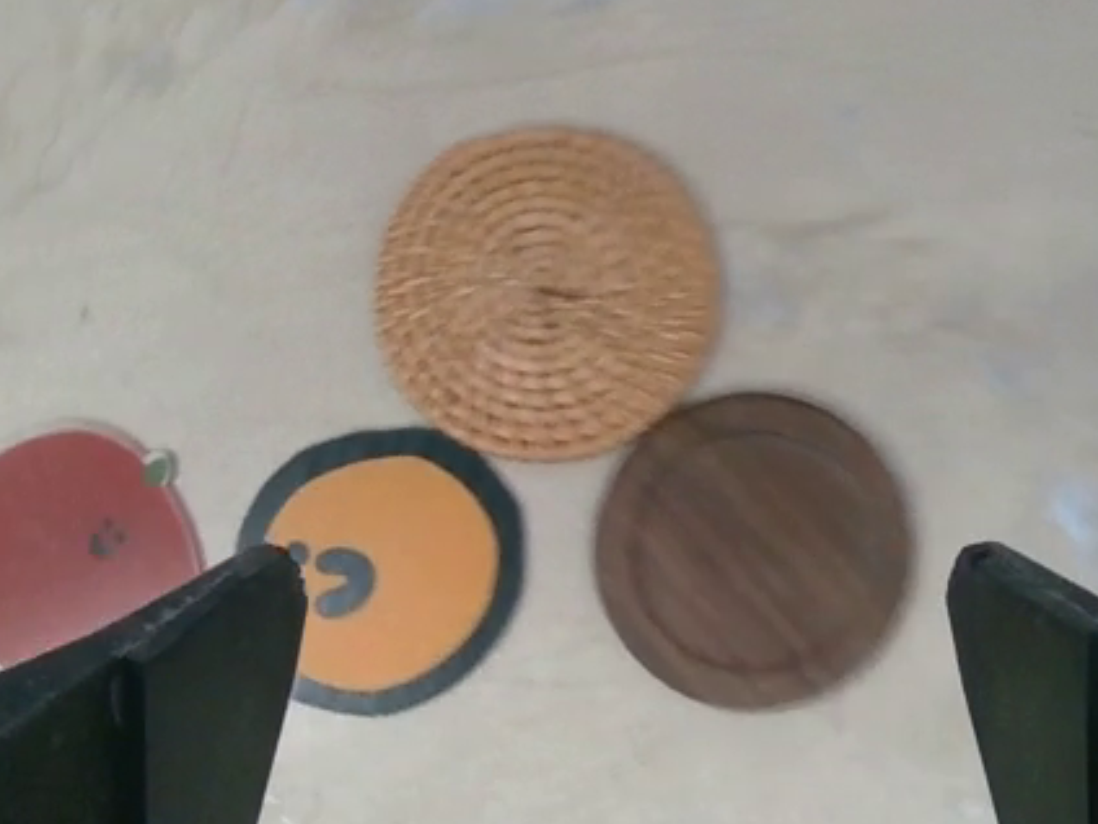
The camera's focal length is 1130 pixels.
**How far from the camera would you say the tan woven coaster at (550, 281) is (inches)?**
12.8 in

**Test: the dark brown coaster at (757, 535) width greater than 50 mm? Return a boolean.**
true

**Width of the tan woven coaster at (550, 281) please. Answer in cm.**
10.0 cm

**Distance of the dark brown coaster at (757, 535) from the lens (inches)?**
12.5 in

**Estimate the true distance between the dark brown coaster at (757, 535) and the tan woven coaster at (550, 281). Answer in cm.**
9.4 cm

